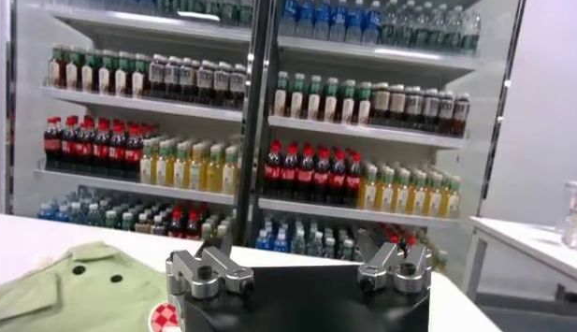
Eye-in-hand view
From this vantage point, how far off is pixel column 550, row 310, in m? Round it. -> 2.09 metres
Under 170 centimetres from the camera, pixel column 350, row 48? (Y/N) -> Y
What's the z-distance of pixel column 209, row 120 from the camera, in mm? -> 1621 millimetres
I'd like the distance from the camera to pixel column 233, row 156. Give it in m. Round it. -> 1.35 metres
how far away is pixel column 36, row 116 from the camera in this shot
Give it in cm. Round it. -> 134 centimetres
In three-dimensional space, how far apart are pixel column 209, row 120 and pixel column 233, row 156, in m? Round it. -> 0.38 metres
